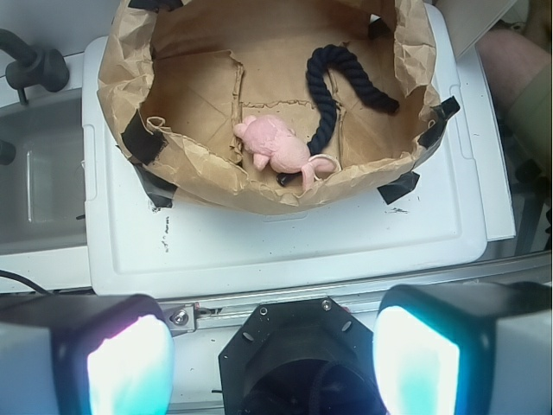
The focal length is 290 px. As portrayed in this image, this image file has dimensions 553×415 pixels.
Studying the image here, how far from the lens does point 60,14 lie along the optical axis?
26.9 cm

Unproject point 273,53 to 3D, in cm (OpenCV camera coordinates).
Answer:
(1.1, -17.2, 30.4)

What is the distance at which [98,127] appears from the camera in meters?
0.304

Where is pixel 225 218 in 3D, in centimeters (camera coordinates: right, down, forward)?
(-3.9, 0.7, 29.2)

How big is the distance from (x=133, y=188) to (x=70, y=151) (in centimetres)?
13.0

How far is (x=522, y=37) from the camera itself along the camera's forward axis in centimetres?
38.4

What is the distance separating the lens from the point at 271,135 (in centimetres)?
25.4

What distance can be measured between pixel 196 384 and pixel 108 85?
28.5 centimetres

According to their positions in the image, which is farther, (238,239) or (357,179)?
(238,239)

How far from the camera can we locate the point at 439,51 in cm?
29.7

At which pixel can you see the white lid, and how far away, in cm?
(285, 246), 28.8 cm

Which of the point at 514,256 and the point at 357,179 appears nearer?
the point at 357,179

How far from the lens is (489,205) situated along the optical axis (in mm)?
287

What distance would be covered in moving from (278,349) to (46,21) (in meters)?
0.401

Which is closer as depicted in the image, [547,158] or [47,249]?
[47,249]

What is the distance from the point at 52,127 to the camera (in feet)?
1.115

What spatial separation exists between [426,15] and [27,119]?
439 mm

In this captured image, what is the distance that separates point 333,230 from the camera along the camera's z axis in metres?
0.287
